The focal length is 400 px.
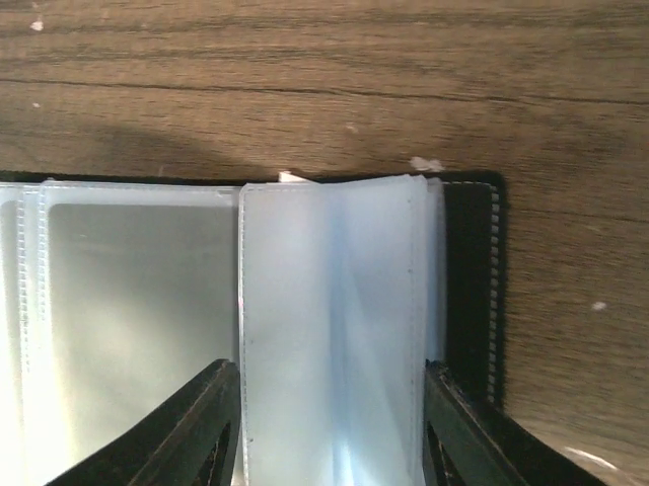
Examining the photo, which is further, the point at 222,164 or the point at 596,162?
the point at 222,164

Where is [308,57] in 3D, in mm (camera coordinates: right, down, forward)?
(-4, -59, 125)

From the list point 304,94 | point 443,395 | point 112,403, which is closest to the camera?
point 443,395

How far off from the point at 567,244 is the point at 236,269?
0.332 ft

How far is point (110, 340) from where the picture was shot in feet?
0.510

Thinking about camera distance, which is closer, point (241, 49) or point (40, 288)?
point (241, 49)

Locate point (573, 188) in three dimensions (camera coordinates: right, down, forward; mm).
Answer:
(69, -15, 107)

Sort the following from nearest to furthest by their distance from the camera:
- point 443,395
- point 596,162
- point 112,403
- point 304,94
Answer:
1. point 443,395
2. point 596,162
3. point 304,94
4. point 112,403

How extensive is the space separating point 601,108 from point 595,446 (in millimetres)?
93

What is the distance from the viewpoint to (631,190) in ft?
0.341

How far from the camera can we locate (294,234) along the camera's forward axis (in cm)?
13.4

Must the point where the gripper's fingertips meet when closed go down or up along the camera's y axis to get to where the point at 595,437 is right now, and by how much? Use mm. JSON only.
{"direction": "down", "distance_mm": 20}

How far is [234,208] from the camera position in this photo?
13.5 centimetres

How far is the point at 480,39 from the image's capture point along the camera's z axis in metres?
0.112

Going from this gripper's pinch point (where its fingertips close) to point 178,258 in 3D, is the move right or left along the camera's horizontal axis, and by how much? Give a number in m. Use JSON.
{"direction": "left", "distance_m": 0.053}

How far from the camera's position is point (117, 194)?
0.148 meters

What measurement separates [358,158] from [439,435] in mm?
79

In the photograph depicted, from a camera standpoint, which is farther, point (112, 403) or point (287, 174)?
point (112, 403)

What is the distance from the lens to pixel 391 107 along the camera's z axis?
119mm

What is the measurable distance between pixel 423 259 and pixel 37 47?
16.8 cm

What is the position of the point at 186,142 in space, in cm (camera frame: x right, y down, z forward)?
(-4.8, -3.5, 13.8)

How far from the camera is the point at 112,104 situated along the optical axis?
0.478ft

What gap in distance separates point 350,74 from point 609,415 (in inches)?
4.86

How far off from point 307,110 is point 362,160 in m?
0.024

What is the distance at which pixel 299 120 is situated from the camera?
0.127 m

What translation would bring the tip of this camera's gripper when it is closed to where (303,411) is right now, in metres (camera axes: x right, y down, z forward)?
(-0.008, 0.022, 0.036)

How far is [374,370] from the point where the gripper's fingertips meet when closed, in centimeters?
3.3
